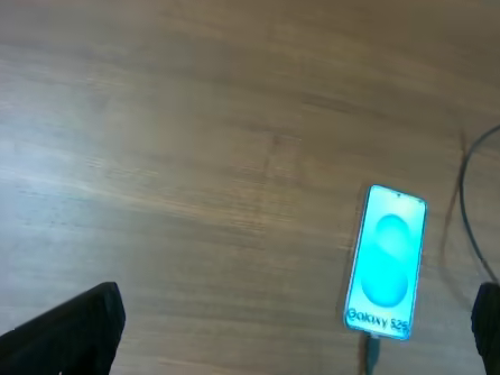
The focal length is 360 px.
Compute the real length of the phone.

Approx. 14.6 centimetres

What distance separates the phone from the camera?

Approx. 37.1 centimetres

